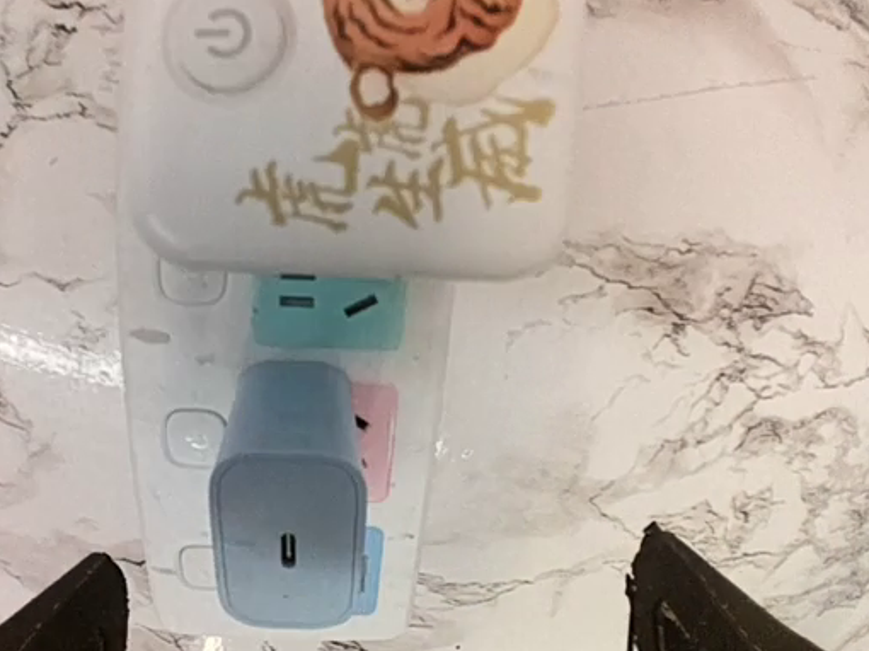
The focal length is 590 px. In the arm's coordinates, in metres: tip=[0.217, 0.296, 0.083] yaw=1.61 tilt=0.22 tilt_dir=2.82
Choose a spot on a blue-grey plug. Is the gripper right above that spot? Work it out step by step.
Blue-grey plug: pixel (288, 489)
Where the gripper would land: (367, 565)
Offset right in the image ≈ -0.012 m
Offset up in the image ≈ 0.017 m
Image right, in the arm's axes = (cos(yaw), sin(yaw)) = (cos(1.61), sin(1.61)) = (-0.039, 0.999)
Image up, in the arm's axes = (-sin(yaw), cos(yaw)) = (-0.999, -0.039)
Move = offset right × image right + offset up × image up = -0.012 × (-0.039, 0.999) + 0.017 × (-0.999, -0.039) = (-0.017, -0.013) m
Goal = tip + move = (0.217, 0.296) + (-0.017, -0.013) = (0.200, 0.283) m
Distance to move = √((-0.017)² + (-0.013)²) = 0.021 m
Lined up (within 0.02 m)? 0.021 ≥ 0.02, so no
